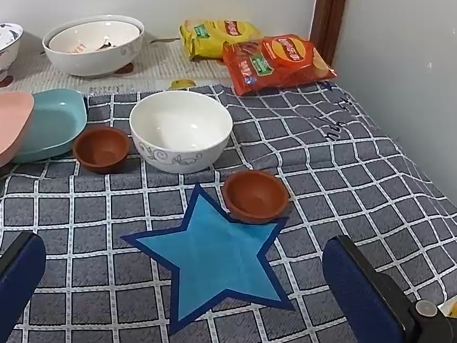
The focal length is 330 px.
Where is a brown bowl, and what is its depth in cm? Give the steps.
Pixel: (256, 196)
Edges: (223, 196), (288, 196)
Apparent span = 288 − 223 = 65 px
Physical span ≈ 7.2 cm
Depth = focal length × physical span ÷ apparent span = 330 × 7.2 ÷ 65 = 36.6 cm
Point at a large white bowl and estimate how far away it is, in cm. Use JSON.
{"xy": [123, 31], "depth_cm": 64.0}
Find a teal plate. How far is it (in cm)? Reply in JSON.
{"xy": [58, 119], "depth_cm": 47.5}
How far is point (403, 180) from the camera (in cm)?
37.7
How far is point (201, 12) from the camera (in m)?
0.70
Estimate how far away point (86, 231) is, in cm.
33.3
